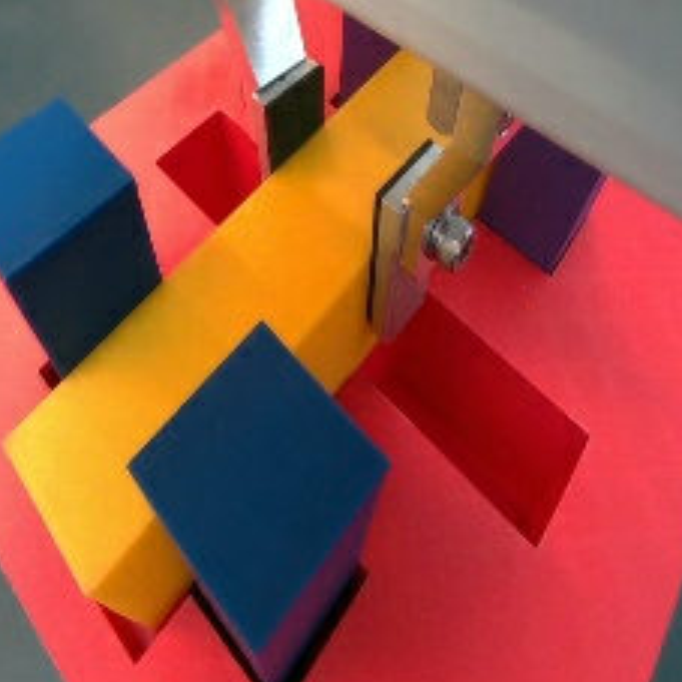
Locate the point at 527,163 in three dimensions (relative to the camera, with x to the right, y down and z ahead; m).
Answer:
(0.059, -0.042, 0.153)

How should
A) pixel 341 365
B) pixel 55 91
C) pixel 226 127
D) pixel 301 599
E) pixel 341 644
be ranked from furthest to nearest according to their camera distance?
1. pixel 55 91
2. pixel 226 127
3. pixel 341 365
4. pixel 341 644
5. pixel 301 599

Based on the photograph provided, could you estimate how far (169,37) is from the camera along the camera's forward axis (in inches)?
11.88

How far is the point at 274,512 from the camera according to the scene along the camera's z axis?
0.069 metres

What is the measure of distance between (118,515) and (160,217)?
0.098 metres

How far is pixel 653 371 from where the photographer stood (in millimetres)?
153

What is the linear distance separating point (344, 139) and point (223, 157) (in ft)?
0.283

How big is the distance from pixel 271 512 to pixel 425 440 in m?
0.076

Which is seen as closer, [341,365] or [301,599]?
[301,599]

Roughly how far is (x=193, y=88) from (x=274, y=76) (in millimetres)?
86

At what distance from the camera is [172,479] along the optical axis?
7.0 cm

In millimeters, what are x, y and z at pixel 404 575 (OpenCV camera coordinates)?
(16, 46, 121)

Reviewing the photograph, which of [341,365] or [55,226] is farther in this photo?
[341,365]

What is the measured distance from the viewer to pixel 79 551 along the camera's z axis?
0.088 meters

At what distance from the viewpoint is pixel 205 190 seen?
20.9cm

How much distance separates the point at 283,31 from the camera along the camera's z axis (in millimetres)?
127

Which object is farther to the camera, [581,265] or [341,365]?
[581,265]

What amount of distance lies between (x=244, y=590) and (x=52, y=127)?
88mm

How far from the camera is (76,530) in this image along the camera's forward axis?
9.0cm

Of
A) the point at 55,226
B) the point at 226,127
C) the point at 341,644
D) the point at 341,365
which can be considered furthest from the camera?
the point at 226,127

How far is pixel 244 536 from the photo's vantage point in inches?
2.66

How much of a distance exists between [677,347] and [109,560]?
172mm

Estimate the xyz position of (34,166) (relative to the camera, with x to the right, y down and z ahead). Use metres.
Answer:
(-0.065, -0.028, 0.096)
